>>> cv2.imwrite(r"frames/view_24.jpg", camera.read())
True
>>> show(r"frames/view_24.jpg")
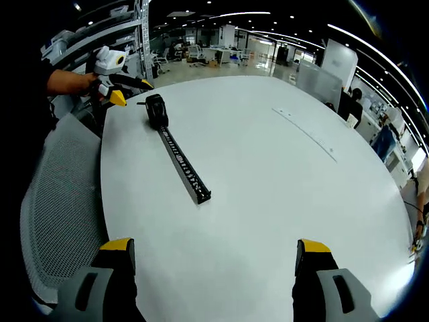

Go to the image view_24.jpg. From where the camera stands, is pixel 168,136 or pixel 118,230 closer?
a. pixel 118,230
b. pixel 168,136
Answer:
a.
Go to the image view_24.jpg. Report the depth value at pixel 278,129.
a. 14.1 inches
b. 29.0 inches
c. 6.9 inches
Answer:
a.
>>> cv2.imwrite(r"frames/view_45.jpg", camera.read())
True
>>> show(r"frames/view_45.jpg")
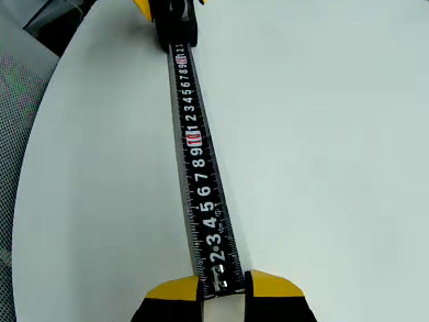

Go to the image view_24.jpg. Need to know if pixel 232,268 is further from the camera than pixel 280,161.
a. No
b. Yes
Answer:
a.
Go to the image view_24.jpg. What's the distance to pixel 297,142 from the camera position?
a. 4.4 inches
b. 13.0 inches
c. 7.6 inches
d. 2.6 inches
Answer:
b.
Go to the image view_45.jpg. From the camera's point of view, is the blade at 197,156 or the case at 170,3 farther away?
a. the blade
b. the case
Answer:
b.
